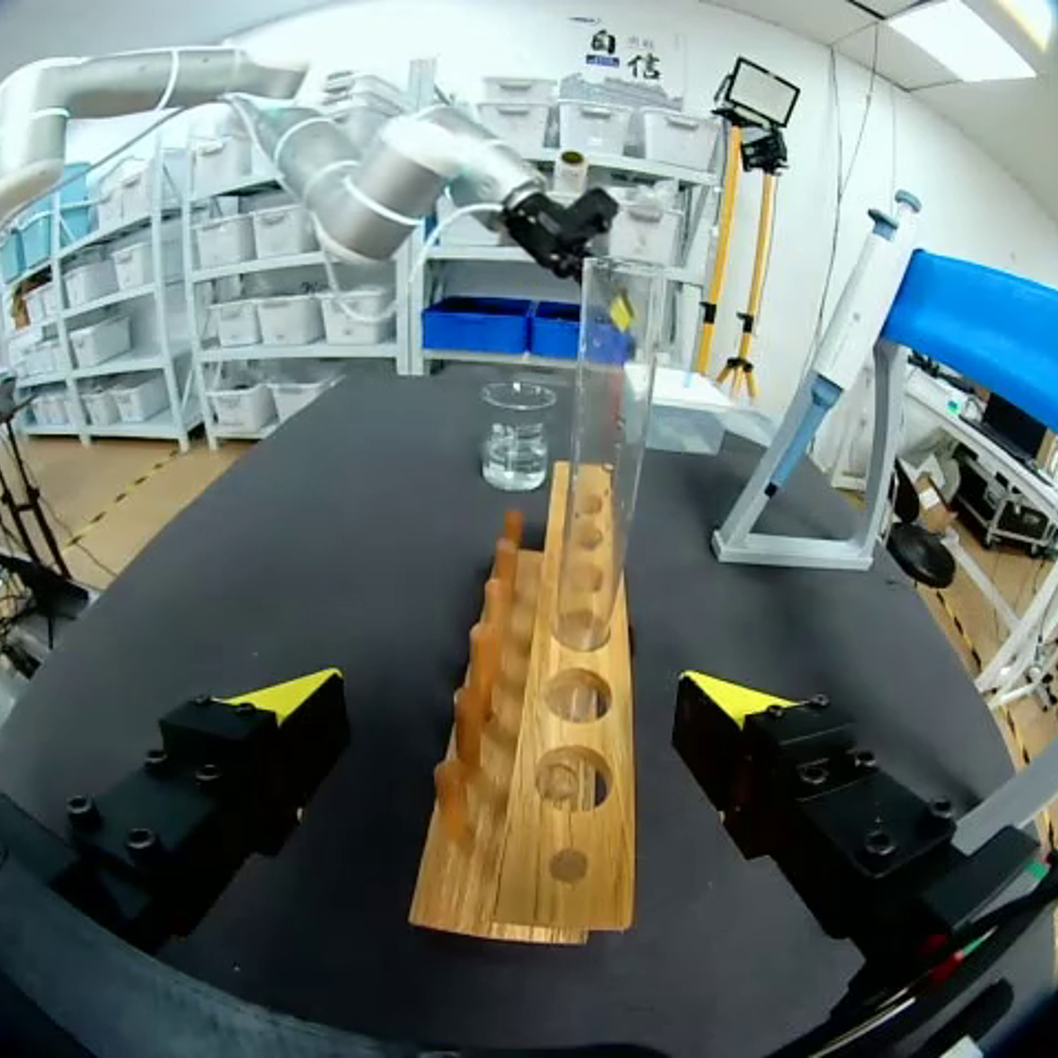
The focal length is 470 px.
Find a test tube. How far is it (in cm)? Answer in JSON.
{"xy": [620, 340], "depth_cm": 10.6}
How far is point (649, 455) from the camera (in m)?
0.50
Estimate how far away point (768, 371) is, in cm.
215.3
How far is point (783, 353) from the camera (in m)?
2.09
